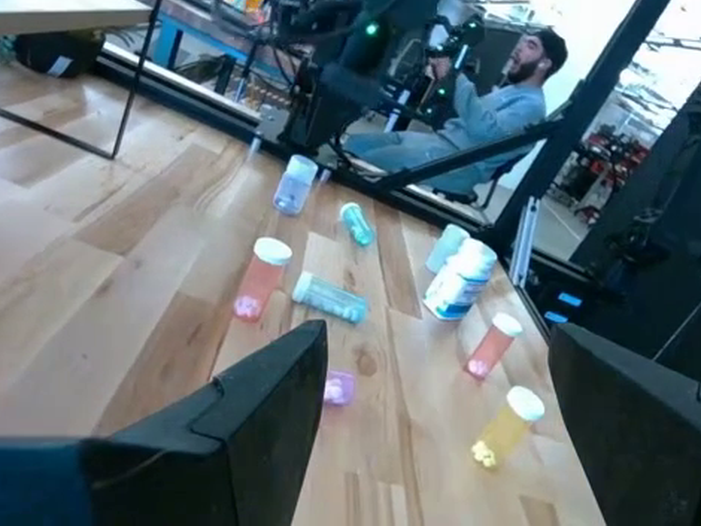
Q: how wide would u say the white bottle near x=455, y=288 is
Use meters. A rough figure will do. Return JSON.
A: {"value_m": 0.05}
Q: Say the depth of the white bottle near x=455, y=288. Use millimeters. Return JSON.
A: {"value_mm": 506}
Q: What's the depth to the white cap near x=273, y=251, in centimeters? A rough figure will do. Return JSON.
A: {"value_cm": 35}
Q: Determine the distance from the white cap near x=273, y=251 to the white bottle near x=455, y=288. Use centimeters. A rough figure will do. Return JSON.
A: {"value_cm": 22}
